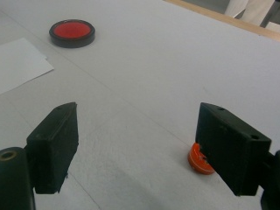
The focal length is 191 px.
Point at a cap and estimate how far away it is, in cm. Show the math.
Position in the image: (197, 161)
Edge pixels: (191, 149), (206, 174)
Apparent size = √((206 − 191)² + (174 − 149)²) = 29 px
Physical size ≈ 2.3 cm
Depth = focal length × physical size / apparent size = 191 × 2.3 / 29 = 15.1 cm
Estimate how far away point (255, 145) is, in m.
0.066
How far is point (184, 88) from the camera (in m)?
0.230
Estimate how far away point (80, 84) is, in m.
0.226
